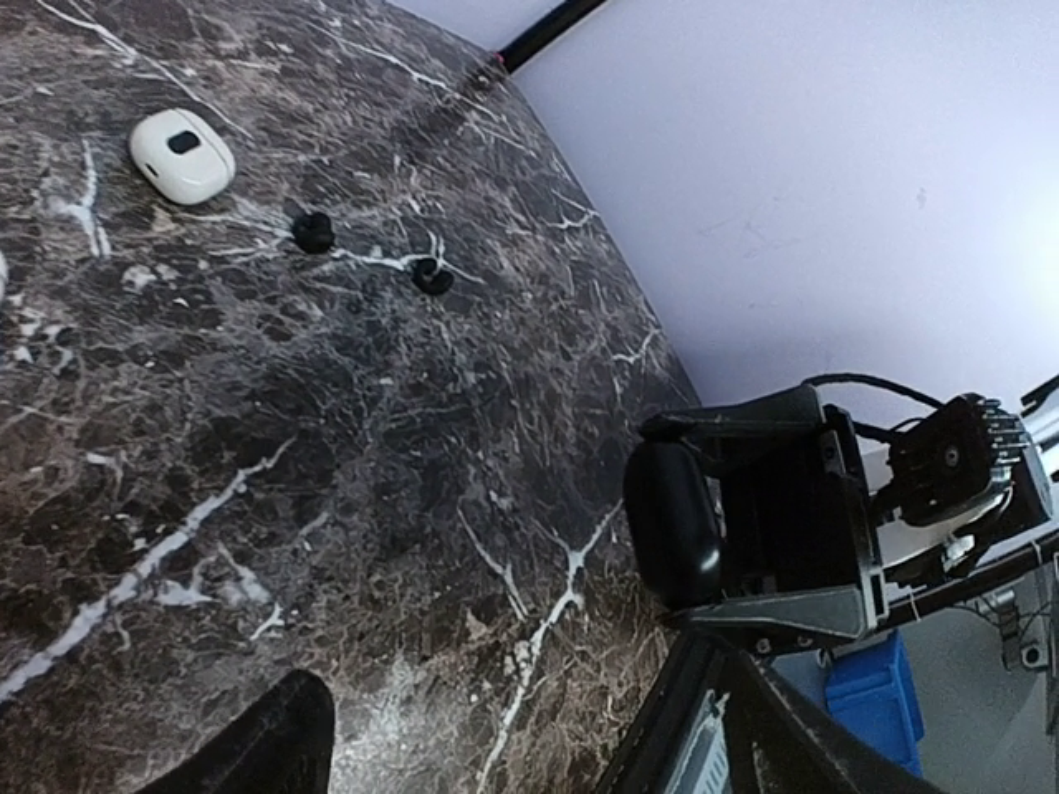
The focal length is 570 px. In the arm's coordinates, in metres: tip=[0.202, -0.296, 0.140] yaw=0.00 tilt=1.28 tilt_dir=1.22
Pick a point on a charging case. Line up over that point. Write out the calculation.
Charging case: pixel (174, 148)
Going straight down, the gripper lands at: (243, 719)
Gap right in the picture: about -0.120 m
Gap up in the picture: about 0.205 m
Picture right, in the arm's axes = (cos(yaw), sin(yaw)) = (cos(0.00), sin(0.00)) = (1.000, 0.000)
Picture up, in the arm's axes = (-sin(yaw), cos(yaw)) = (0.000, 1.000)
Move = gap right * picture right + gap up * picture up = -0.120 * (1.000, 0.000) + 0.205 * (0.000, 1.000) = (-0.120, 0.205) m
Target = tip + move = (0.202, -0.296) + (-0.120, 0.205) = (0.082, -0.091) m
Length of the move = sqrt((-0.120)^2 + 0.205^2) = 0.238 m
Lined up before the move (within 0.02 m)? 0.238 >= 0.02, so no
